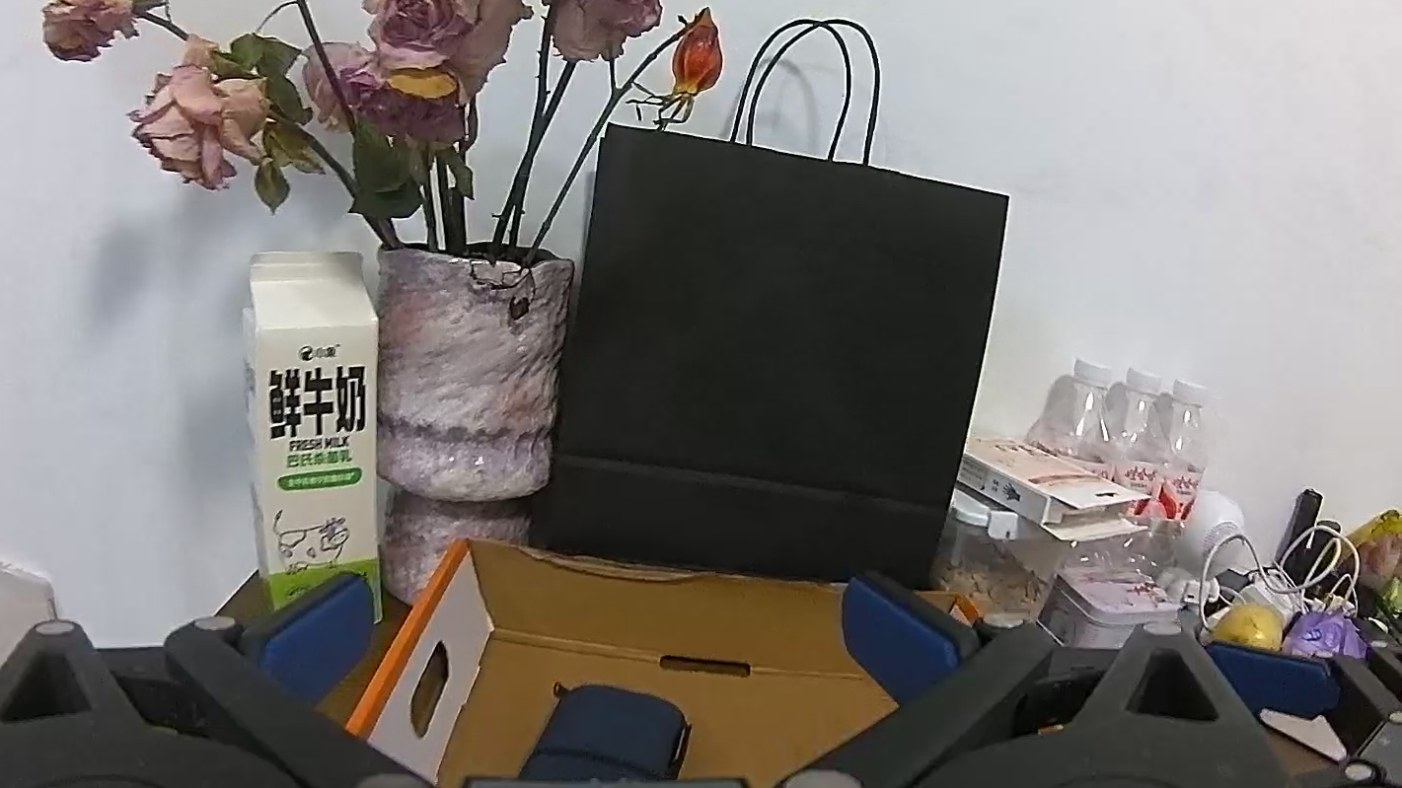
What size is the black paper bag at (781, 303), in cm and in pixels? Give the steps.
Real span: about 25.4 cm
Edges: (732, 570), (809, 158)
Apparent span = sqrt((809 - 732)^2 + (570 - 158)^2) = 419 px
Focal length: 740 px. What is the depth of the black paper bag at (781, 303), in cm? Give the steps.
Distance = focal length * real span / apparent span = 740 * 25.4 / 419 = 44.9 cm
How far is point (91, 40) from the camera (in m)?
0.322
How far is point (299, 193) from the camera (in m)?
0.517
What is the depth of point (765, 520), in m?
0.442
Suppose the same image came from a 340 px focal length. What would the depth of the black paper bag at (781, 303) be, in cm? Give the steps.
Distance = focal length * real span / apparent span = 340 * 25.4 / 419 = 20.6 cm
